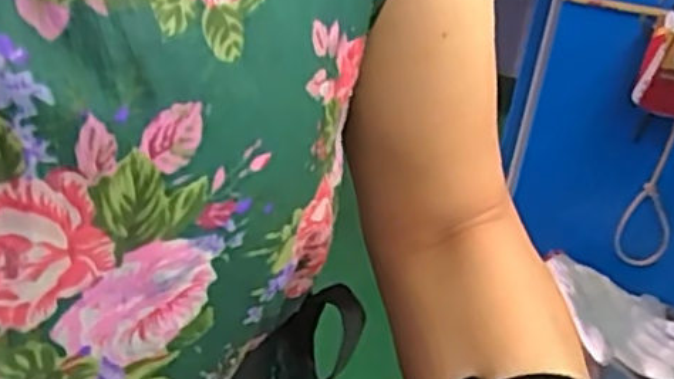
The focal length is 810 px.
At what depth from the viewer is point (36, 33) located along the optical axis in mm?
170

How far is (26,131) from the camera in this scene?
17.4 centimetres

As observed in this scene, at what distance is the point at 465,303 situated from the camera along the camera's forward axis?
340 mm

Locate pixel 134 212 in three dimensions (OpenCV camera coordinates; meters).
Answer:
(-0.049, 0.006, 0.196)

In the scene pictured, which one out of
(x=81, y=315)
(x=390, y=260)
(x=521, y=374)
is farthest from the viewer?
(x=390, y=260)

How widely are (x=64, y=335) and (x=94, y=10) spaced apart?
8.3cm

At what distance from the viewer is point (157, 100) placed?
18.6cm

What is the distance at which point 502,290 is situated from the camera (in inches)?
13.28

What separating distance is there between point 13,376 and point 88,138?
66mm

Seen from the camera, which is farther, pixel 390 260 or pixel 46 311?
pixel 390 260

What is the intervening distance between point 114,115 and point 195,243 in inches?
1.79

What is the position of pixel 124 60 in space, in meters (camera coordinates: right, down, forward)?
(-0.047, -0.029, 0.178)

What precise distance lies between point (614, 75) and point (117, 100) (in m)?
0.789

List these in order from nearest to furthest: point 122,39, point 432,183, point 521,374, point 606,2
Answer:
point 122,39 < point 521,374 < point 432,183 < point 606,2

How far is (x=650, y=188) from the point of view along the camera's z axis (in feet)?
2.957

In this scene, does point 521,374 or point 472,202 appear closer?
point 521,374

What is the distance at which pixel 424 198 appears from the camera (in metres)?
0.350

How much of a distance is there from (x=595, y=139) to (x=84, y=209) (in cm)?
81.0

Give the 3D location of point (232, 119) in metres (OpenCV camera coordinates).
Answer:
(-0.026, -0.018, 0.203)

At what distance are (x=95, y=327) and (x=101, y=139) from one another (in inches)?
2.14

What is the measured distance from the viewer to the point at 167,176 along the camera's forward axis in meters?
0.196

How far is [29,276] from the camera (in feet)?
0.621

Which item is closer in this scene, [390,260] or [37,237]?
[37,237]
